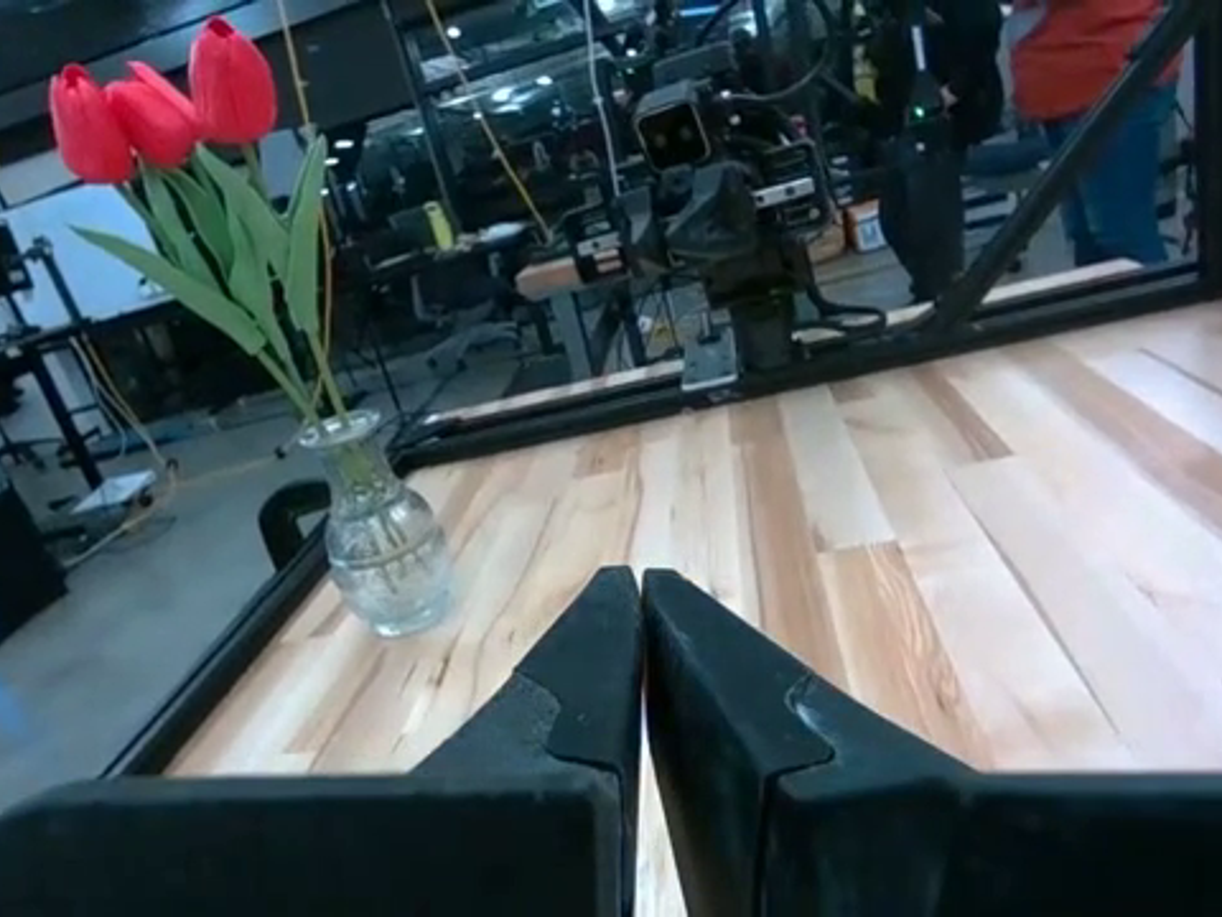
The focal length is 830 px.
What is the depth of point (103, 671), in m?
2.623
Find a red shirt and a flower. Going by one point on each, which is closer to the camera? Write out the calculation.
Red shirt: at (1070, 54), depth ≈ 211.4 cm
Flower: at (232, 80), depth ≈ 36.8 cm
Comparison: 36.8 < 211.4
Closer to the camera: flower
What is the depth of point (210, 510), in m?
3.893
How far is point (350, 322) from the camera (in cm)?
483.2
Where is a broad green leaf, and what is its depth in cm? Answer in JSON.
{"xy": [159, 199], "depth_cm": 39.6}
